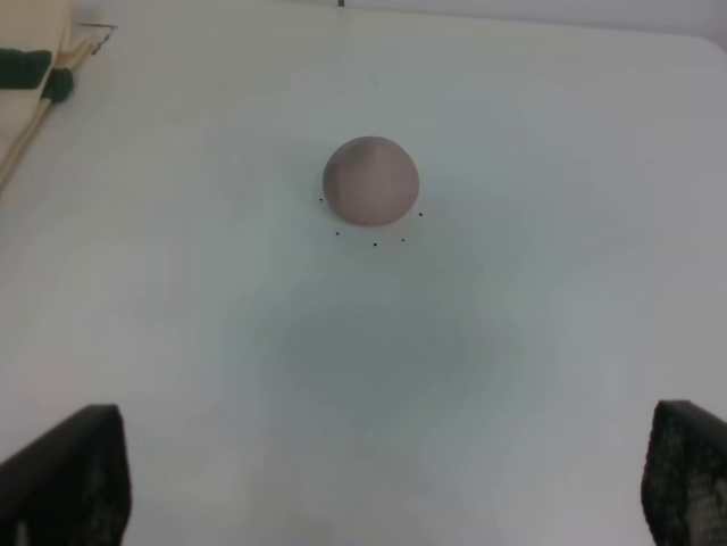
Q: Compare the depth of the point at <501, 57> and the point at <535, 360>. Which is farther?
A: The point at <501, 57>
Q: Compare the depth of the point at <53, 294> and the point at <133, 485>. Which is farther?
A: The point at <53, 294>
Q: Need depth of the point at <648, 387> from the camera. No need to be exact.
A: 39 centimeters
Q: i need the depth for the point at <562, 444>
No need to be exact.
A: 37 centimeters
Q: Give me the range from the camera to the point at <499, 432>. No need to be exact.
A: 37 centimeters
